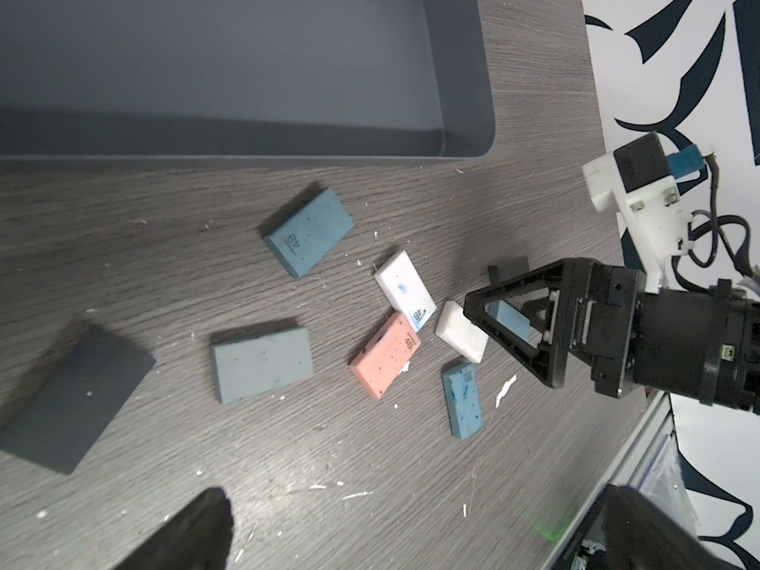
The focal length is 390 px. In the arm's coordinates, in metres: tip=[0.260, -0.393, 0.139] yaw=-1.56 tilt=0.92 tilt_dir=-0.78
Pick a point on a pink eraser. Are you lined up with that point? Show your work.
Pink eraser: at (386, 354)
Where the gripper would land if lowered vertically: (235, 431)
Error right in the image ≈ 0.083 m
Error up in the image ≈ 0.032 m
Image right, in the arm's axes = (cos(yaw), sin(yaw)) = (cos(-1.56), sin(-1.56)) = (0.011, -1.000)
Image up, in the arm's axes = (-sin(yaw), cos(yaw)) = (1.000, 0.011)
Move = error right × image right + error up × image up = 0.083 × (0.011, -1.000) + 0.032 × (1.000, 0.011) = (0.033, -0.083) m
New position = tip + move = (0.260, -0.393) + (0.033, -0.083) = (0.293, -0.476) m
Distance to move = √(0.033² + (-0.083)²) = 0.089 m
Lined up (within 0.02 m)? 0.089 ≥ 0.02, so no
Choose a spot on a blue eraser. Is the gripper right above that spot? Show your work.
Blue eraser: at (308, 238)
Where the gripper would land if lowered vertically: (235, 431)
Error right in the image ≈ 0.029 m
Error up in the image ≈ 0.090 m
Image right, in the arm's axes = (cos(yaw), sin(yaw)) = (cos(-1.56), sin(-1.56)) = (0.011, -1.000)
Image up, in the arm's axes = (-sin(yaw), cos(yaw)) = (1.000, 0.011)
Move = error right × image right + error up × image up = 0.029 × (0.011, -1.000) + 0.090 × (1.000, 0.011) = (0.090, -0.028) m
New position = tip + move = (0.260, -0.393) + (0.090, -0.028) = (0.350, -0.421) m
Distance to move = √(0.090² + (-0.028)²) = 0.094 m
Lined up (within 0.02 m)? 0.094 ≥ 0.02, so no
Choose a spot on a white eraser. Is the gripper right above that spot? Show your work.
White eraser: at (404, 290)
Where the gripper would land if lowered vertically: (235, 431)
Error right in the image ≈ 0.098 m
Error up in the image ≈ 0.070 m
Image right, in the arm's axes = (cos(yaw), sin(yaw)) = (cos(-1.56), sin(-1.56)) = (0.011, -1.000)
Image up, in the arm's axes = (-sin(yaw), cos(yaw)) = (1.000, 0.011)
Move = error right × image right + error up × image up = 0.098 × (0.011, -1.000) + 0.070 × (1.000, 0.011) = (0.071, -0.097) m
New position = tip + move = (0.260, -0.393) + (0.071, -0.097) = (0.331, -0.490) m
Distance to move = √(0.071² + (-0.097)²) = 0.120 m
Lined up (within 0.02 m)? 0.120 ≥ 0.02, so no
